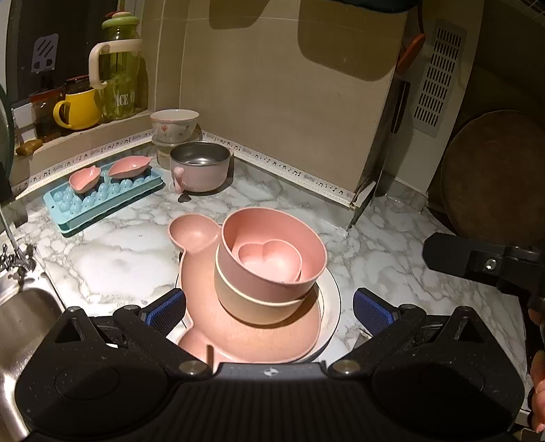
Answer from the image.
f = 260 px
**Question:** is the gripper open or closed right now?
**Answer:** Open

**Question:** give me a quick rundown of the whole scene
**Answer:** It's a marble-look kitchen counter with a metal sink on the left and a stack of pink and cream bowls on a plate in the middle. Behind the stack are a metal-lined pot, a patterned bowl and a blue rack with small pink dishes, plus a yellow mug and a green jug on the ledge. Black gripper fingers show at the bottom edge.

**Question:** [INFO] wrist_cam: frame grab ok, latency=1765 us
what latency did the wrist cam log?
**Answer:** 1765 us

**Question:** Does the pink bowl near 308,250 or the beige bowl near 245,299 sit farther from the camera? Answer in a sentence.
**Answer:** The pink bowl sits farther back.

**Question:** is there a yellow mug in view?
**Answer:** Yes, there's a yellow mug on the ledge at the upper left.

